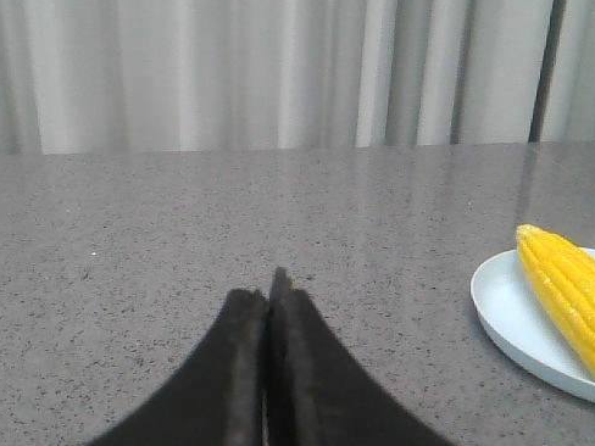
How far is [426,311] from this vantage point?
45.0 cm

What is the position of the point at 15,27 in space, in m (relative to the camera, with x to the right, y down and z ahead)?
(-0.342, -0.237, 0.705)

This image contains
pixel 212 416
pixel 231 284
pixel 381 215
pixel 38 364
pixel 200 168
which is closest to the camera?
pixel 212 416

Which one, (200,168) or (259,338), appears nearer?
(259,338)

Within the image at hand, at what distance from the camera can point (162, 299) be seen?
0.454 m

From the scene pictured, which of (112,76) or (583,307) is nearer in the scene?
(583,307)

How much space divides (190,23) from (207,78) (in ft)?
0.238

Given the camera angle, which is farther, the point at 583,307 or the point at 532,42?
the point at 532,42

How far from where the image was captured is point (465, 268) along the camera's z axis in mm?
511

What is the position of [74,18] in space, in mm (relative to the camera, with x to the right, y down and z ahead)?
(-265, -243, 695)

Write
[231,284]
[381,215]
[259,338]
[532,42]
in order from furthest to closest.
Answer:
[532,42]
[381,215]
[231,284]
[259,338]

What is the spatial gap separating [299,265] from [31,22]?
0.456 m

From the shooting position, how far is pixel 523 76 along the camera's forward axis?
0.804 m

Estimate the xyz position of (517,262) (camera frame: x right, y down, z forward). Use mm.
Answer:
(177, 32, 495)

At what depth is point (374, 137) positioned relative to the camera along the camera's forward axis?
2.661 feet

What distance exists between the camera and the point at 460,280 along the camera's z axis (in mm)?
492

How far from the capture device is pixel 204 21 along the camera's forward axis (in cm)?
72.0

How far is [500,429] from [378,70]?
52.5cm

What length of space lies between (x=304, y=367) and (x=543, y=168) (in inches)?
28.55

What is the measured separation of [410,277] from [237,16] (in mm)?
422

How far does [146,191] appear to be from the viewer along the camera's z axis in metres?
0.645

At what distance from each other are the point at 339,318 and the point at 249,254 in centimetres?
11.9

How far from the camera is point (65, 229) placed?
0.557m
